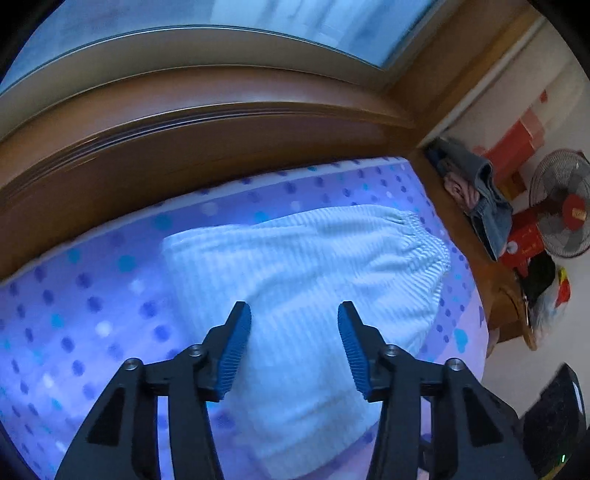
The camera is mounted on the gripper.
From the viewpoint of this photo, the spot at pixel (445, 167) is 51.8 centimeters away.
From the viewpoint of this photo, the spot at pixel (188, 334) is 15.1 centimeters away.
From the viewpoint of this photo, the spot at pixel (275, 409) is 12.3 centimeters away.
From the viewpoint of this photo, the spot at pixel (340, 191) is 26.8 centimeters away.
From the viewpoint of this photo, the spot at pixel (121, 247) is 14.1 centimeters away.
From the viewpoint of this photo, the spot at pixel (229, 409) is 13.0 centimeters away.
